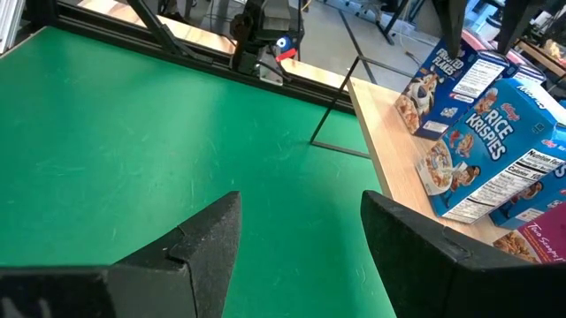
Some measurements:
lateral correction for the pink Raisin Bran box located at (535, 242): Right 190 mm.
the blue box located at (543, 195) side-to-side offset: Right 239 mm.
the blue box located at (543, 195) depth: 270 mm.
the pink Raisin Bran box located at (535, 242) camera distance: 224 mm.
the pink Raisin Bran box located at (535, 242) offset above or below gripper aim (wrist camera): Down 87 mm.
